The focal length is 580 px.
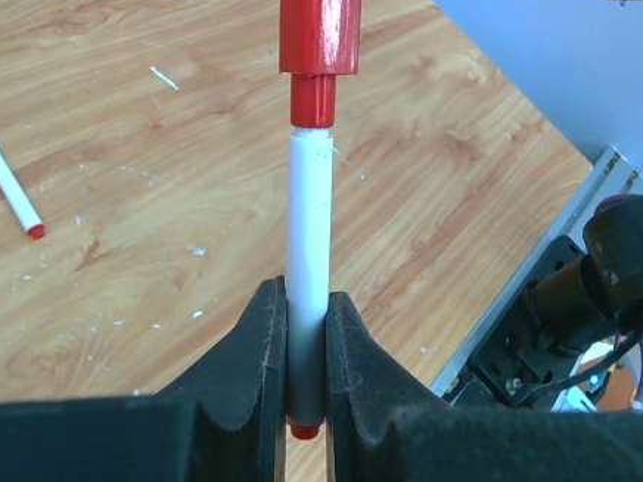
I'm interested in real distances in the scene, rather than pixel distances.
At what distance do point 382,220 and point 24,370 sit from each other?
0.895 ft

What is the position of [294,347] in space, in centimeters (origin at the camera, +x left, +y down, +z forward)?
(0.6, 2.2, 12.3)

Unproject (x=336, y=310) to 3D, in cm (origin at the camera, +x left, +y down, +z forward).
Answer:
(-0.3, 1.5, 12.4)

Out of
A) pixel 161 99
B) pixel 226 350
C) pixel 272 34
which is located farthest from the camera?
pixel 272 34

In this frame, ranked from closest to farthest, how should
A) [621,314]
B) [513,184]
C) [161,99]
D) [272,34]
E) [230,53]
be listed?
1. [621,314]
2. [161,99]
3. [230,53]
4. [272,34]
5. [513,184]

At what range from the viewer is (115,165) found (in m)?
0.370

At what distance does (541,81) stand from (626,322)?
39.7 centimetres

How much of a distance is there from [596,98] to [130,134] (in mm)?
539

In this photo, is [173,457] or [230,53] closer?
[173,457]

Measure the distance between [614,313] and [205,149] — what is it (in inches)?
11.96

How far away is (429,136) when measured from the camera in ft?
1.765

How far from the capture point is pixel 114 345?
0.316 meters

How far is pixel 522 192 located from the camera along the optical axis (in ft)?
1.847

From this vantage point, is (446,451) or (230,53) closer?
(446,451)

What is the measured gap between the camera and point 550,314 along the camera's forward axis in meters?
0.446

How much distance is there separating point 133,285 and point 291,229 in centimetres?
24.4

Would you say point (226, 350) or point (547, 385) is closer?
point (226, 350)

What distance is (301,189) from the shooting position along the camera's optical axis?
0.377 ft

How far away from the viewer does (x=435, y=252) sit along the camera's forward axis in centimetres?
46.7

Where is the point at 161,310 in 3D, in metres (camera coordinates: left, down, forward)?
(0.094, 0.041, 0.338)

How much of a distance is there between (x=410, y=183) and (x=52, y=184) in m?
0.282

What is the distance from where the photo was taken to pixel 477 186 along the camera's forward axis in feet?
1.752

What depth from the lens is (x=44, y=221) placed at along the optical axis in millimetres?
330
